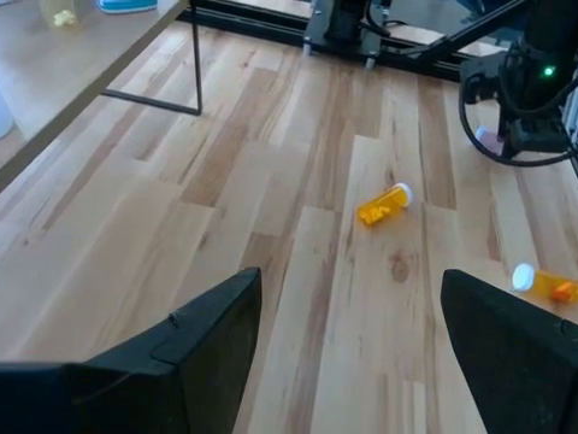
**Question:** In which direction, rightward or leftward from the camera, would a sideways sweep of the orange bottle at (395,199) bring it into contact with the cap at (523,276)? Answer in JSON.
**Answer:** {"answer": "rightward"}

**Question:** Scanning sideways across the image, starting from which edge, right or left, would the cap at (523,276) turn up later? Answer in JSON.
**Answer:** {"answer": "left"}

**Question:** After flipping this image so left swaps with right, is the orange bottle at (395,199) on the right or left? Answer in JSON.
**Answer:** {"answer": "left"}

